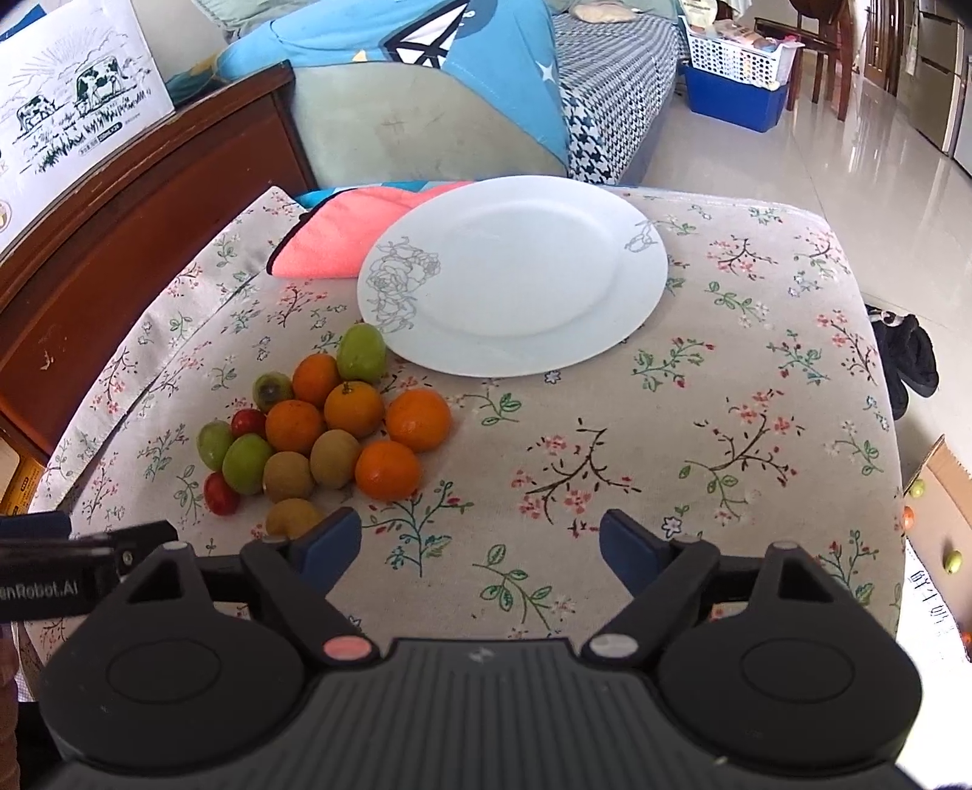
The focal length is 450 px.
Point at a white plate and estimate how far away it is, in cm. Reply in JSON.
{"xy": [517, 275], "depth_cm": 28.9}
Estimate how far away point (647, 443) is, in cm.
20.5
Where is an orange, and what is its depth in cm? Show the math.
Pixel: (386, 470)
Edges: (357, 459), (419, 484)
Size in the image = sqrt((419 - 357)**2 + (484 - 459)**2) = 67 px
Actual size ~ 3.0 cm
Depth = focal length * actual size / size in the image = 450 * 3.0 / 67 = 20.1 cm
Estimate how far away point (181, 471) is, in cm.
24.7
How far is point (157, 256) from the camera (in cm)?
33.6
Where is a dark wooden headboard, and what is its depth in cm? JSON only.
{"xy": [140, 201], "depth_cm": 29.7}
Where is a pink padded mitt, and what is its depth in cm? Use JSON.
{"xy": [332, 239], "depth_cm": 33.9}
